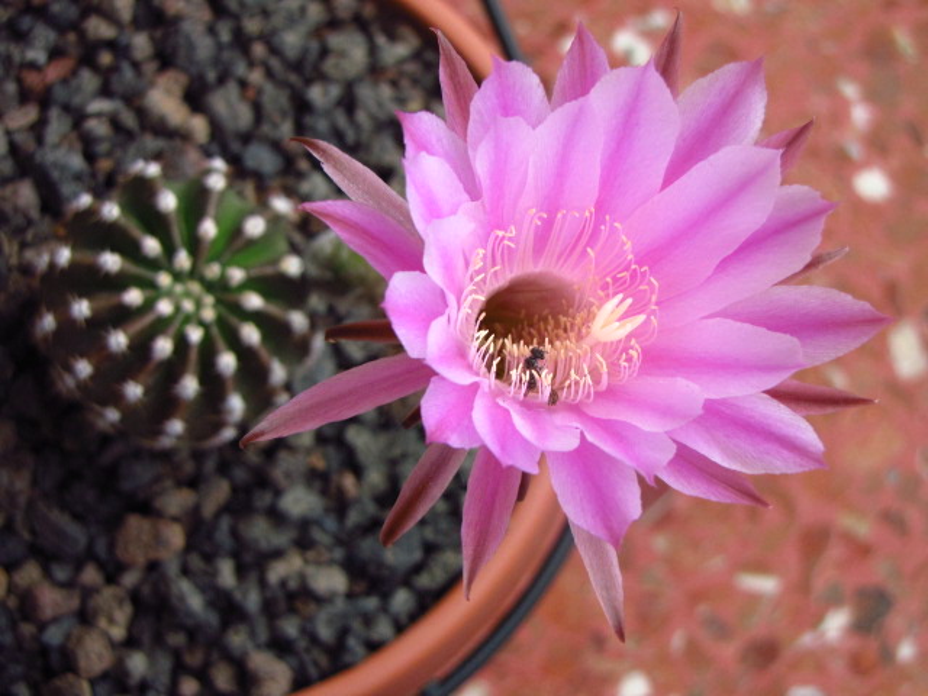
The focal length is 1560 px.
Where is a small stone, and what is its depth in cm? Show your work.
Position in the image: (148, 540)
Edges: (115, 544), (184, 535)
Span in pixels = √((184 - 115)² + (544 - 535)²) = 70 px
Real span ≈ 1.5 cm
Distance from the camera = focal length · real span / span in pixels = 1560 · 1.5 / 70 = 33.4 cm
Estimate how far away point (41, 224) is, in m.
0.349
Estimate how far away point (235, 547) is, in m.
0.338
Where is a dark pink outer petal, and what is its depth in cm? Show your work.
Position in the image: (344, 396)
Edges: (241, 441), (427, 366)
Span in pixels = √((427 - 241)² + (441 - 366)²) = 201 px
Real span ≈ 3.2 cm
Distance from the camera = focal length · real span / span in pixels = 1560 · 3.2 / 201 = 24.8 cm
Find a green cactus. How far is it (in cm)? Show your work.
Position in the image: (174, 308)
Edges: (134, 166), (209, 444)
Span in pixels = √((209 - 134)² + (444 - 166)²) = 288 px
Real span ≈ 5.5 cm
Distance from the camera = focal length · real span / span in pixels = 1560 · 5.5 / 288 = 29.8 cm
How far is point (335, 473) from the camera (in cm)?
34.8
